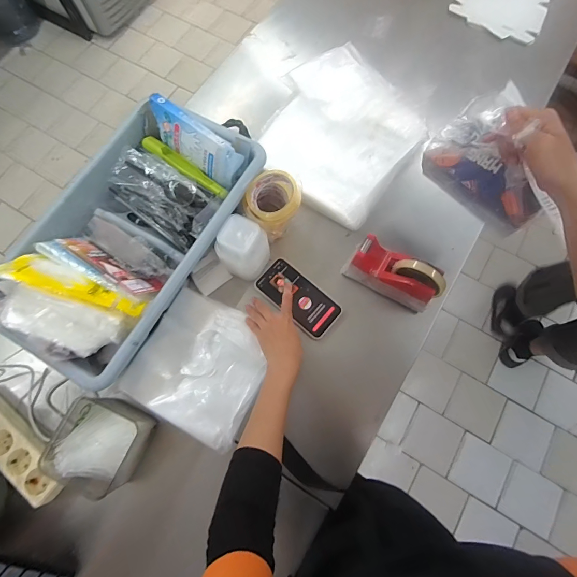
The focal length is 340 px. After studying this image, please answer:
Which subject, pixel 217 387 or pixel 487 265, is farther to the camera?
pixel 487 265

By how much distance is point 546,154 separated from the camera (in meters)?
0.387

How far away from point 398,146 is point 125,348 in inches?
25.39

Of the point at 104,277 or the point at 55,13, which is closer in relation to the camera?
the point at 104,277

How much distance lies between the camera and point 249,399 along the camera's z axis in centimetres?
57.3

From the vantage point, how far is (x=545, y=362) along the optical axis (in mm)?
1351

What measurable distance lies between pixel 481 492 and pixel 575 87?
2024 millimetres

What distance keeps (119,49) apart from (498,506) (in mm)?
2944

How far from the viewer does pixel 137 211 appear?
0.659m

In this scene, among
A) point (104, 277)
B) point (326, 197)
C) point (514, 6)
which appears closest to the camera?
point (104, 277)

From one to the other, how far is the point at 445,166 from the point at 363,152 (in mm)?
237

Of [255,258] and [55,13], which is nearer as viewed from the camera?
[255,258]

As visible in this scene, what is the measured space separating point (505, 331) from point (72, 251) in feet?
5.104

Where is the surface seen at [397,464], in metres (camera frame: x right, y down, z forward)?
(0.431, 0.697, 1.340)

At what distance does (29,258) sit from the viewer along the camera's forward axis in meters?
0.556

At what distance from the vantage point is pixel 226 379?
1.933 ft

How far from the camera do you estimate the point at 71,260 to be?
550 mm

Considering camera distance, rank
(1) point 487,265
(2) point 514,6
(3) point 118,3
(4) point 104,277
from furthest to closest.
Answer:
(3) point 118,3 → (1) point 487,265 → (2) point 514,6 → (4) point 104,277

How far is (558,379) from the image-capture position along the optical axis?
1.348m

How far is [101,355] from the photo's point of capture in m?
0.560

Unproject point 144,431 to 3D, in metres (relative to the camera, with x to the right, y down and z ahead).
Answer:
(-0.216, 0.213, 0.507)

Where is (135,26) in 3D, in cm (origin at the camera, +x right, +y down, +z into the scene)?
(-90.5, -155.7, 201.3)

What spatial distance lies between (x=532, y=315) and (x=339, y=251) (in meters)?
1.075
